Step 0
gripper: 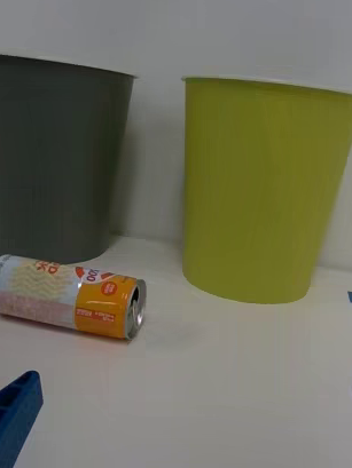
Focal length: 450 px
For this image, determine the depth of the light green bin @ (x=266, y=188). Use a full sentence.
The photo places the light green bin @ (x=266, y=188) at a depth of 45.1 centimetres.

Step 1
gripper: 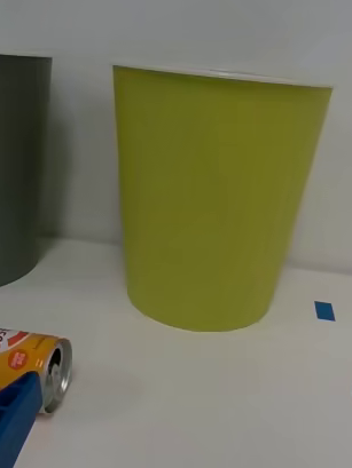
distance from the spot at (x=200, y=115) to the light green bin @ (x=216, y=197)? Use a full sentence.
In the real scene, the spot at (x=200, y=115) and the light green bin @ (x=216, y=197) are separated by 6.7 centimetres, point to point.

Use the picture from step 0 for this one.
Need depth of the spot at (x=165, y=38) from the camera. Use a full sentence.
Seen from the camera, the spot at (x=165, y=38) lies at a depth of 60.5 centimetres.

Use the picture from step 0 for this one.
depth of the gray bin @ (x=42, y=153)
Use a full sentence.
Seen from the camera, the gray bin @ (x=42, y=153) lies at a depth of 49.7 centimetres.

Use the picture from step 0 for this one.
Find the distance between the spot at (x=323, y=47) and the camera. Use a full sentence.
The scene depth at the spot at (x=323, y=47) is 56.8 centimetres.

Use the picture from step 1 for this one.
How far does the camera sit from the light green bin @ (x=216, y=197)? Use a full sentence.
Seen from the camera, the light green bin @ (x=216, y=197) lies at a depth of 36.9 centimetres.

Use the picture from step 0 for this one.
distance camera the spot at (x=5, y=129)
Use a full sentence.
Seen from the camera, the spot at (x=5, y=129) lies at a depth of 48.5 centimetres.

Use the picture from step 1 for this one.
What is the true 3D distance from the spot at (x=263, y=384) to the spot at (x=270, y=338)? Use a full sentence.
Going straight from the spot at (x=263, y=384) to the spot at (x=270, y=338) covers 6.9 centimetres.

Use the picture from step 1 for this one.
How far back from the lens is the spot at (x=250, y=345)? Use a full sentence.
Judging by eye, the spot at (x=250, y=345) is 41.1 centimetres from the camera.

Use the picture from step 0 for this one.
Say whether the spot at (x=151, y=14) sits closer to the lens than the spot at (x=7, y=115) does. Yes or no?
No.

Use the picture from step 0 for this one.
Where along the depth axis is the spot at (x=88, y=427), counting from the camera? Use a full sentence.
The camera sees the spot at (x=88, y=427) at a depth of 28.1 centimetres.

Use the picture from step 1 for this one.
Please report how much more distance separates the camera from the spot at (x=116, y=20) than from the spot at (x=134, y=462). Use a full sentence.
Subtracting the depth of the spot at (x=134, y=462) from that of the spot at (x=116, y=20) gives 21.6 centimetres.

